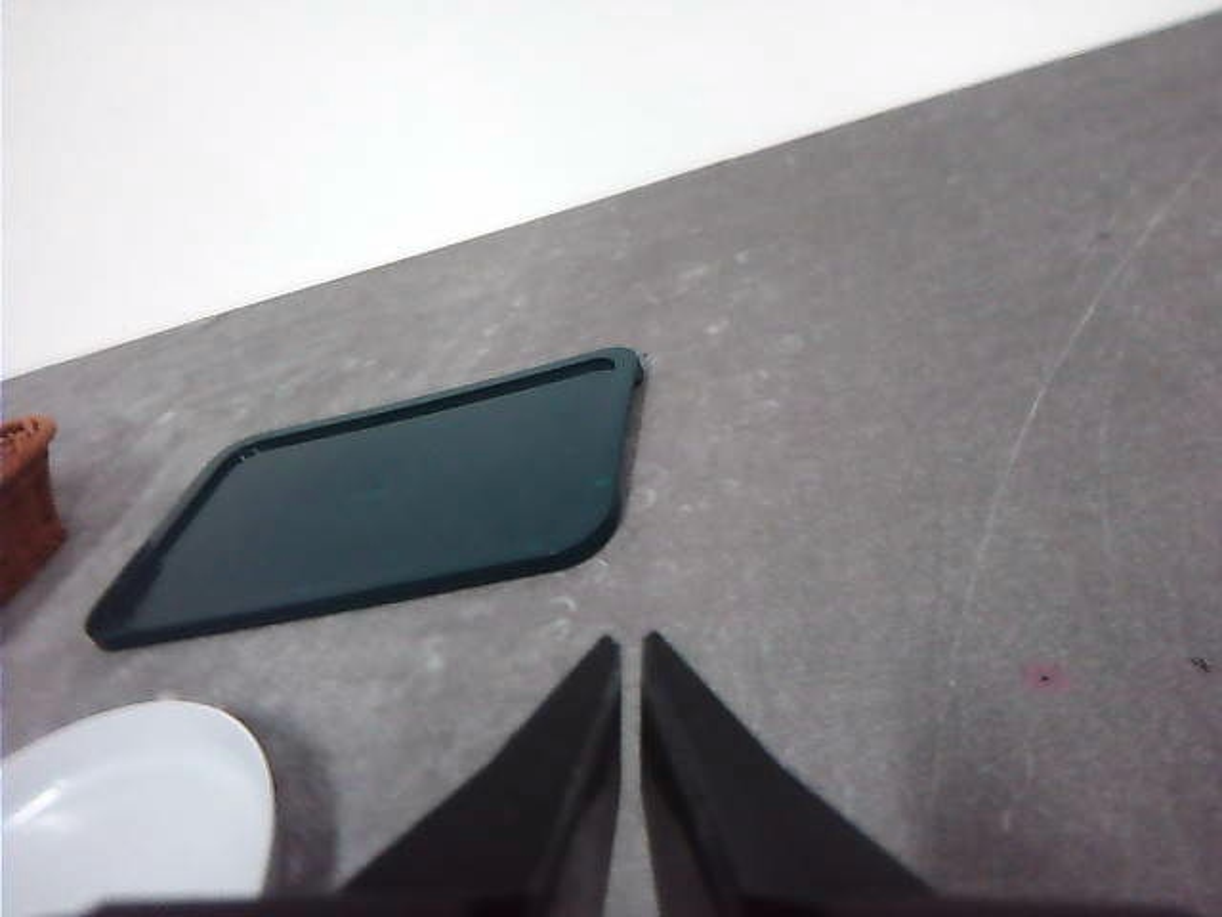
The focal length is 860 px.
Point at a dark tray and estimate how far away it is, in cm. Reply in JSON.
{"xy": [384, 501], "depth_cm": 41.9}
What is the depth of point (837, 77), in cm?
64.4
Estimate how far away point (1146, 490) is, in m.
0.274
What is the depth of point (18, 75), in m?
0.689
